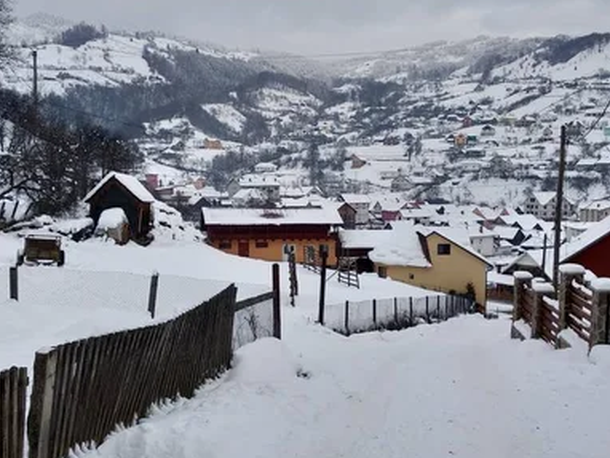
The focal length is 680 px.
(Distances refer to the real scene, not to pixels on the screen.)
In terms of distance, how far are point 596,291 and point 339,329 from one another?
39.3ft

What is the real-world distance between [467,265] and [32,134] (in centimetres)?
3310

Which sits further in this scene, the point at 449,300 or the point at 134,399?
the point at 449,300

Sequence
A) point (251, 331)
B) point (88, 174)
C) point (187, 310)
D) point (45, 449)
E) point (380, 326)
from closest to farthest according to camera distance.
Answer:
1. point (45, 449)
2. point (187, 310)
3. point (251, 331)
4. point (380, 326)
5. point (88, 174)

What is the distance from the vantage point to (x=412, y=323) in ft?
93.2

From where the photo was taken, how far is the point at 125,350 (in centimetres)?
636

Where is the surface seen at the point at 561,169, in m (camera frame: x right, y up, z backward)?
(11.02, 2.53, -28.82)

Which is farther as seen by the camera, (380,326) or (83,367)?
(380,326)

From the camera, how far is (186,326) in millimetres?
7900

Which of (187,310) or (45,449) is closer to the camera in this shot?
(45,449)

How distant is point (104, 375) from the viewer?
5948mm

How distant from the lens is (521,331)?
1656 centimetres

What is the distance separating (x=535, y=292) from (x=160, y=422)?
10.5m

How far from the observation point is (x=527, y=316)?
16.9m

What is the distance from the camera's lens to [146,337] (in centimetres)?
678

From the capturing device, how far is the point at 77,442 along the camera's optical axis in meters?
5.57

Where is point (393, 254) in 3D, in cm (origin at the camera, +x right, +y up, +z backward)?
(706, -205, -5353)

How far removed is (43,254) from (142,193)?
46.7 ft

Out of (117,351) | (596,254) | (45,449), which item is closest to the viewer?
(45,449)

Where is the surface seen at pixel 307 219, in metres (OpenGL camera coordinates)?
(0.22, 0.82, -59.18)

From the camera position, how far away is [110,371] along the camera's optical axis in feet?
19.9

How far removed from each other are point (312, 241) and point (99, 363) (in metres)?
53.4

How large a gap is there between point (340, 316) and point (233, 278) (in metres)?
9.40
